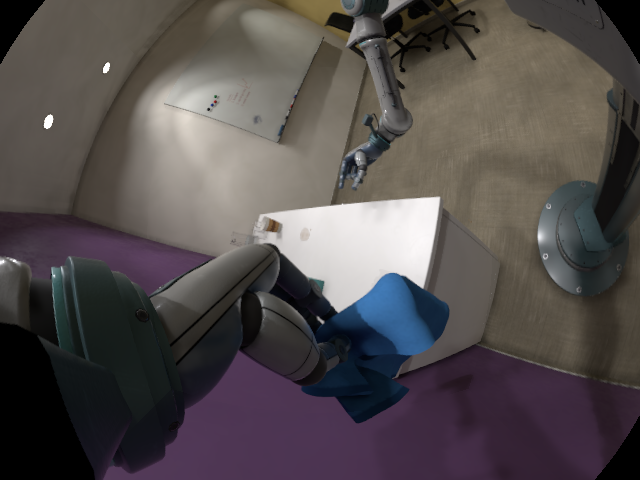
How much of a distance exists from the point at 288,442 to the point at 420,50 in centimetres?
303.1

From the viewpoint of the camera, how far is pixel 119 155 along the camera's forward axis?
1.234 m

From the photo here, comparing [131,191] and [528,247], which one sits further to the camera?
[131,191]

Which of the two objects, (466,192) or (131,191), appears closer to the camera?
(466,192)

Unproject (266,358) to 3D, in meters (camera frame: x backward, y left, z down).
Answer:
(-0.077, 0.021, 0.047)

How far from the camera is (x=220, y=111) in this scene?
64.76 inches

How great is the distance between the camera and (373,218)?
0.645 metres

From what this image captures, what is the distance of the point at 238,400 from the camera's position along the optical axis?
0.875 ft

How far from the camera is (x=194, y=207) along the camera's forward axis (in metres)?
1.656

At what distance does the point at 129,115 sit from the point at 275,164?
5.097 feet

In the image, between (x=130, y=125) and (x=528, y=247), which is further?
(x=130, y=125)

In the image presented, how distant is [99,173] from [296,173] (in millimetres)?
1930

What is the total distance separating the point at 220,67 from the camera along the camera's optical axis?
1.557 meters

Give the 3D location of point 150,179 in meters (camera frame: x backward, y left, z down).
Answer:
(-1.425, 1.434, -0.512)

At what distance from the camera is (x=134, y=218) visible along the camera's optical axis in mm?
1381

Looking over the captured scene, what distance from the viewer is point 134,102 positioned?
1210 mm

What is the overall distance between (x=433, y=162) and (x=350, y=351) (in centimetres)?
159.8

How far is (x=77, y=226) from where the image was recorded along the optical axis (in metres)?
0.815

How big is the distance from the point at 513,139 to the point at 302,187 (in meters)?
1.865

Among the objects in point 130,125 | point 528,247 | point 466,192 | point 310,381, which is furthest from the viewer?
point 130,125

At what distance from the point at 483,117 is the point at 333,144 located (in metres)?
1.603

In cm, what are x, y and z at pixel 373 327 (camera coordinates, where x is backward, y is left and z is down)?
(-13.8, -3.6, 5.9)

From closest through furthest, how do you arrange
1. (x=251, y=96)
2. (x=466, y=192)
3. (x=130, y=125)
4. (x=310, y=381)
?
(x=310, y=381), (x=466, y=192), (x=130, y=125), (x=251, y=96)
